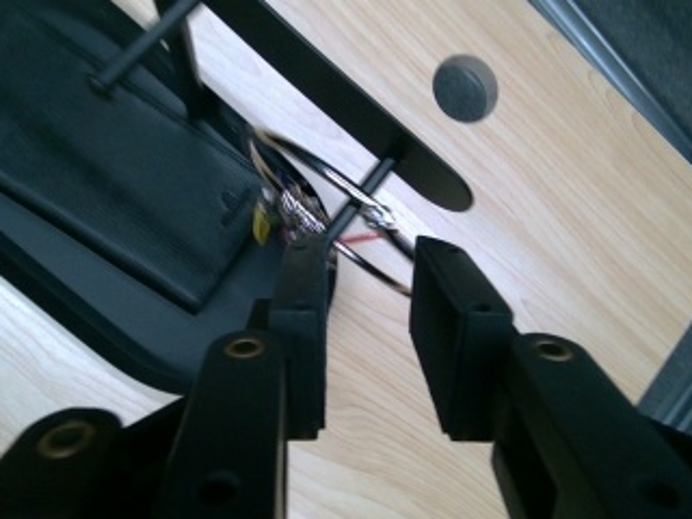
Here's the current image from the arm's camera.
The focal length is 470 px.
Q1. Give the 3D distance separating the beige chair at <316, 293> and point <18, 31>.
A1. I can't see the beige chair here.

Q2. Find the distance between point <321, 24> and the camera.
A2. The photo places point <321, 24> at a depth of 0.316 m.

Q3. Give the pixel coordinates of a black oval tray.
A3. <37, 301>

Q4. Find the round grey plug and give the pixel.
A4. <466, 89>

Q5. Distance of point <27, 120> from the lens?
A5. The depth of point <27, 120> is 0.277 m.

